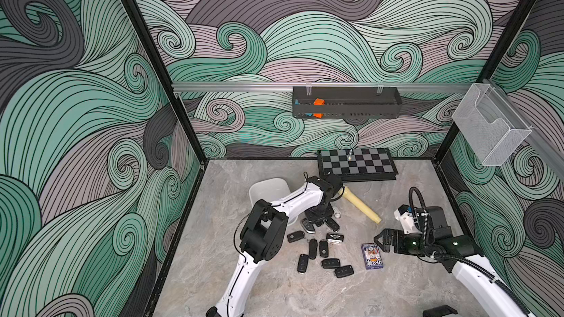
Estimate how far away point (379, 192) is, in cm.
110.6
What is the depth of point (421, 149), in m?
1.25
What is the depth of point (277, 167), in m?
1.21
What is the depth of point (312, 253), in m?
0.91
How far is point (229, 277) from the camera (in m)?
0.87
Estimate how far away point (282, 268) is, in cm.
88.4
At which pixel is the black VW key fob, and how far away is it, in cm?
(299, 235), 95.9 cm
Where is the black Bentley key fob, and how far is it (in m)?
(331, 237), 0.952 m
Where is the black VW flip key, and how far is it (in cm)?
(324, 247), 92.5 cm
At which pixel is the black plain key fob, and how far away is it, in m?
(313, 243), 0.936 m
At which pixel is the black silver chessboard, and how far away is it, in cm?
(342, 165), 116.4 cm
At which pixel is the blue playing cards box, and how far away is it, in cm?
(371, 251), 90.3 cm
